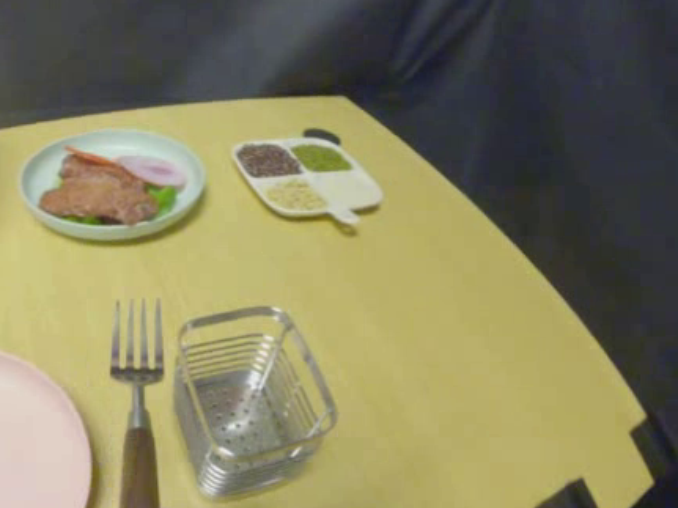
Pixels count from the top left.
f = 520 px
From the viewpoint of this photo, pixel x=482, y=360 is 48.7 cm away.
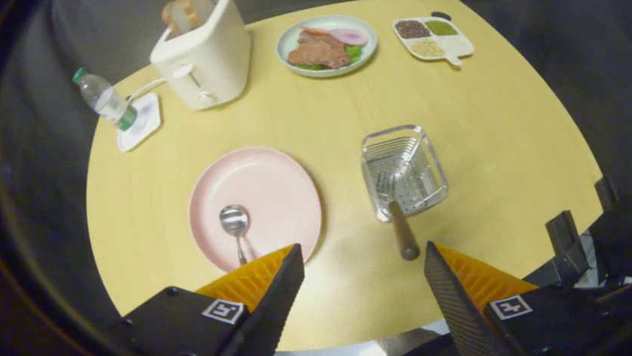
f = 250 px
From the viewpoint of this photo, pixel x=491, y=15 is 51.8 cm away.
